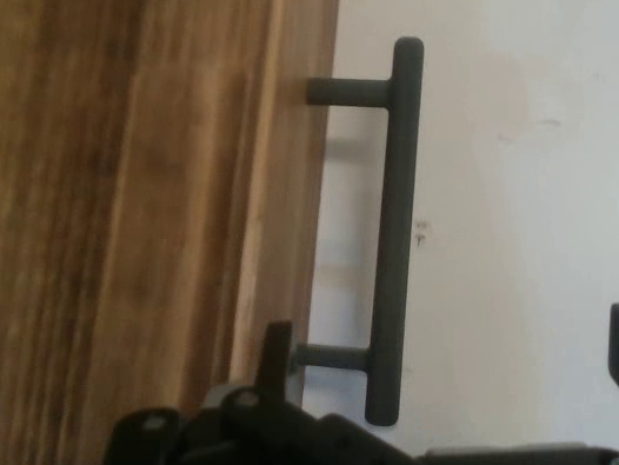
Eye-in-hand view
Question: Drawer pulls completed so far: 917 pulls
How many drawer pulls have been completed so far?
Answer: So far, 917 pulls have been completed.

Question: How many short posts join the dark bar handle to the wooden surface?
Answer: Two

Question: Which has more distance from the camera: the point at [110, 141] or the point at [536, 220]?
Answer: The point at [536, 220]

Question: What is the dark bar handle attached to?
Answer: The brown wooden panel

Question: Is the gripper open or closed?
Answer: Open

